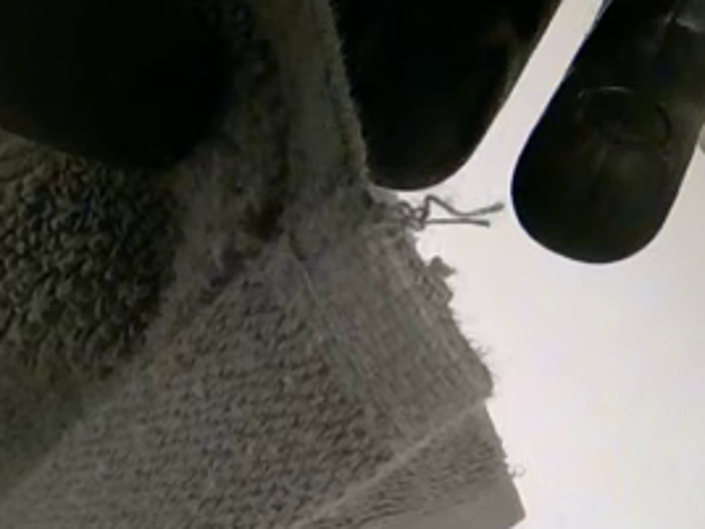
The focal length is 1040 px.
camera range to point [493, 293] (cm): 42.5
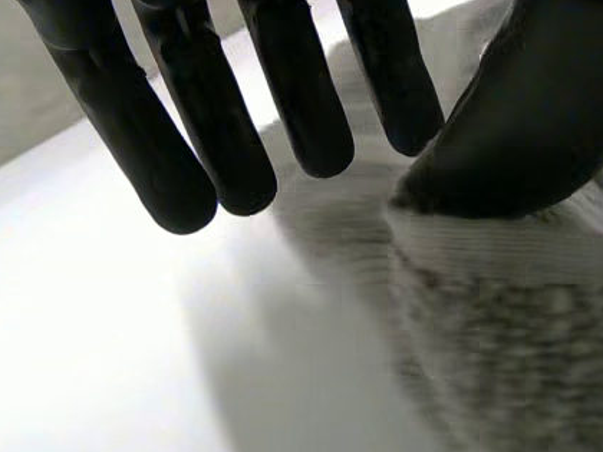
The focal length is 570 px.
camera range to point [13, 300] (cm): 31.0
